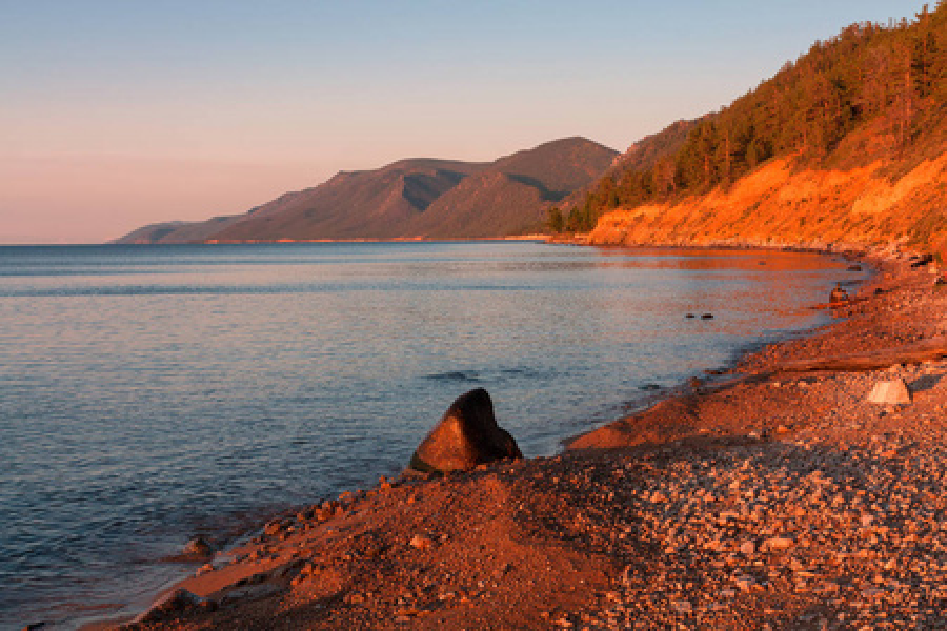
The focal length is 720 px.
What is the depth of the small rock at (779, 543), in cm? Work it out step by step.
Edges: (764, 543), (794, 543)
Real size ≈ 35.2 cm
Size in the image = 794 - 764 = 30 px
Distance = focal length × real size / size in the image = 720 × 35.2 / 30 = 844.8 cm
